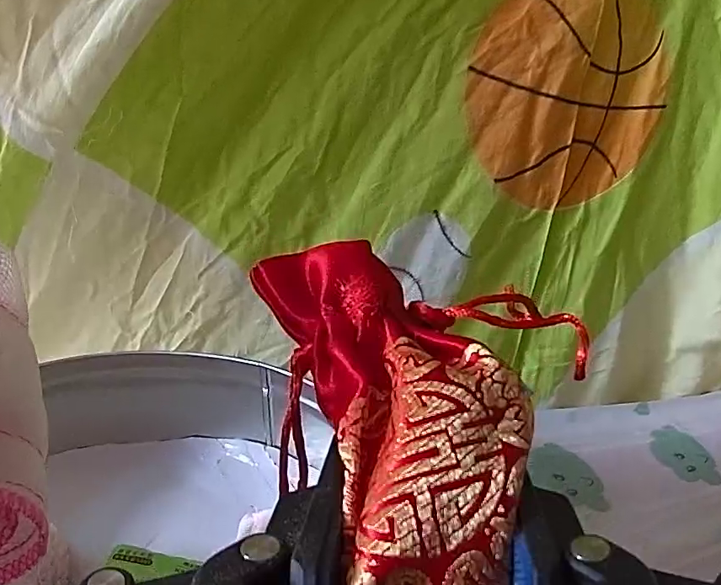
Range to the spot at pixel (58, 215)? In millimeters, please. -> roughly 272 mm
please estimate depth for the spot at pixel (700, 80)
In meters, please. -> roughly 0.267 m
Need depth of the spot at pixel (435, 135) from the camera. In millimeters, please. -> roughly 283 mm
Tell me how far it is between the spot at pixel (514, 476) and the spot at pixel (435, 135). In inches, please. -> roughly 9.1 in
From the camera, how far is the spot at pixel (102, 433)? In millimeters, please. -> roughly 277 mm
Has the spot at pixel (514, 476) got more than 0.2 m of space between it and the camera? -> no
